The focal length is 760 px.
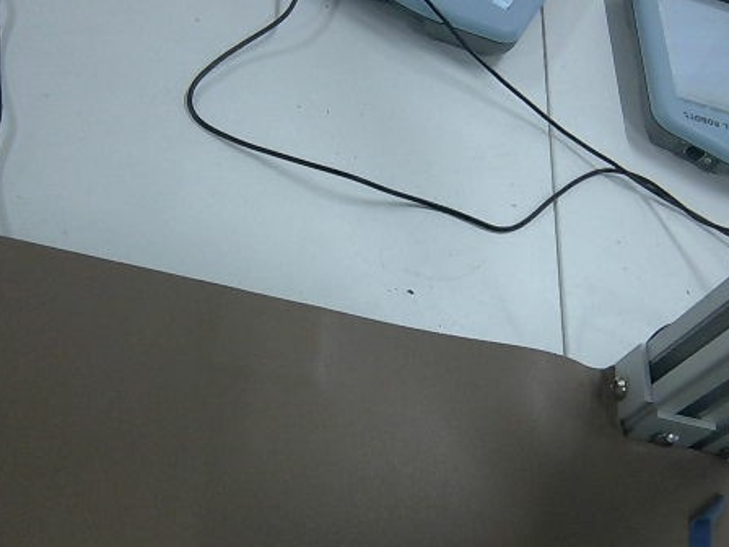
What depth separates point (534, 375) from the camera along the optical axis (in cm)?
31.2

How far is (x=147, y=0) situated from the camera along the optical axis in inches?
20.66

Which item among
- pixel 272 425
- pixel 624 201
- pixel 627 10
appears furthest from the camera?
pixel 627 10

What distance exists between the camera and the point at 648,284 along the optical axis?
0.509m

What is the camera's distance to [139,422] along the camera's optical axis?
259 mm

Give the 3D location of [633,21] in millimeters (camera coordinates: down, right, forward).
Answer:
(-216, 231, 648)

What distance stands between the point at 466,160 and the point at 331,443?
300 millimetres

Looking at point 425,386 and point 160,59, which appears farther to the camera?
point 160,59

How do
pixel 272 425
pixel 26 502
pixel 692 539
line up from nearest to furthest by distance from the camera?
1. pixel 26 502
2. pixel 272 425
3. pixel 692 539

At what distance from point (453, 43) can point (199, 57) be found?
0.197 meters

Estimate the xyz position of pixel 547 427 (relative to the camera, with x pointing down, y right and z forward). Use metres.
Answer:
(0.062, 0.073, 0.301)

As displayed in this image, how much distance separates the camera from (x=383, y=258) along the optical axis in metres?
0.462

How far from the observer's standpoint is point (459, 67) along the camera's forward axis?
57.6 centimetres

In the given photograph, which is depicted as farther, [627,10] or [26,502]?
[627,10]

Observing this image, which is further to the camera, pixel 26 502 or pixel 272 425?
pixel 272 425

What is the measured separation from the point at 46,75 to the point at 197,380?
0.284 m

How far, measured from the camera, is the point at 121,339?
0.898 feet

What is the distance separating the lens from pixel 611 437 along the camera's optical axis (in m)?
0.306

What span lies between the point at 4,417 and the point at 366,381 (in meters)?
0.126

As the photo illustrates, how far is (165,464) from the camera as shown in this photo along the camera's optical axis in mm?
254

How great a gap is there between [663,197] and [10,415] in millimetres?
470

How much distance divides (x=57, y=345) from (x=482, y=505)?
162mm

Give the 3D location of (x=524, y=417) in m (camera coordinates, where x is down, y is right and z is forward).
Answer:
(0.058, 0.064, 0.301)
